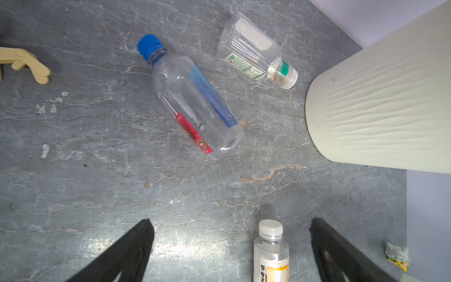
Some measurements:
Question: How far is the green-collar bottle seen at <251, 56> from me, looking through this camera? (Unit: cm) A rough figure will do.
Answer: 26 cm

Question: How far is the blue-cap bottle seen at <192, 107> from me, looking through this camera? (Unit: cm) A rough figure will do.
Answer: 21 cm

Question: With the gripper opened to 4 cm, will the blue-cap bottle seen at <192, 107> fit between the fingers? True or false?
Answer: false

